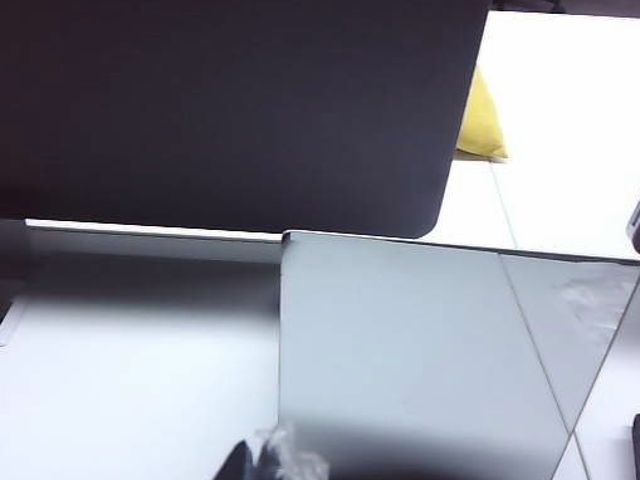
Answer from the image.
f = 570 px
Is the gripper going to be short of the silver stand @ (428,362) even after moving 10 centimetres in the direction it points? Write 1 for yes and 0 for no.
1
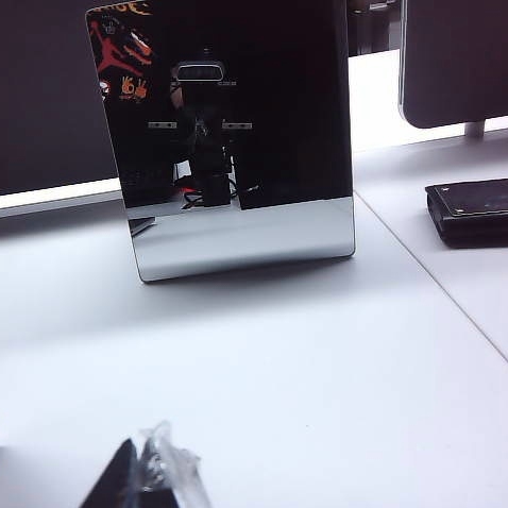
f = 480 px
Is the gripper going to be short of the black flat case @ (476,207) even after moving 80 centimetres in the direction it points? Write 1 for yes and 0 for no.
0
